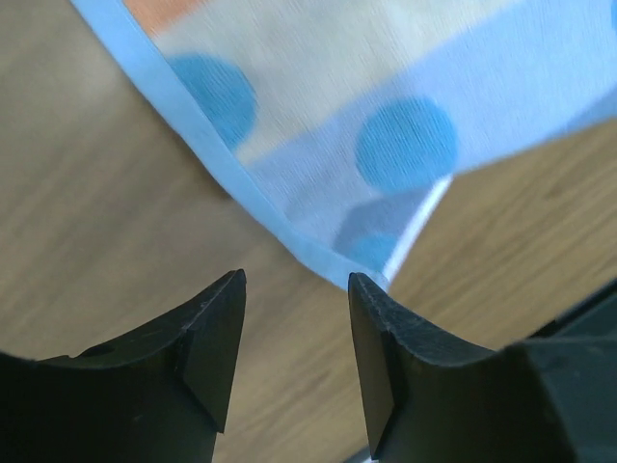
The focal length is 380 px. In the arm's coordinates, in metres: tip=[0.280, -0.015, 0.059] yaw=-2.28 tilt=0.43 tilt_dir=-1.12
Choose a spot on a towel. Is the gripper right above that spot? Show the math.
Towel: pixel (335, 113)
Spot straight below the gripper: (283, 226)
Offset right in the picture ≈ 0.025 m
Offset up in the picture ≈ 0.053 m
Picture right, in the arm's axes = (cos(yaw), sin(yaw)) = (cos(-2.28), sin(-2.28)) = (-0.651, -0.759)
Picture up, in the arm's axes = (-sin(yaw), cos(yaw)) = (0.759, -0.651)
Move = offset right × picture right + offset up × picture up = 0.025 × (-0.651, -0.759) + 0.053 × (0.759, -0.651) = (0.024, -0.053) m
Target = tip + move = (0.280, -0.015) + (0.024, -0.053) = (0.304, -0.068) m
Distance to move = √(0.024² + (-0.053)²) = 0.058 m
Lined up (within 0.02 m)? 0.058 ≥ 0.02, so no
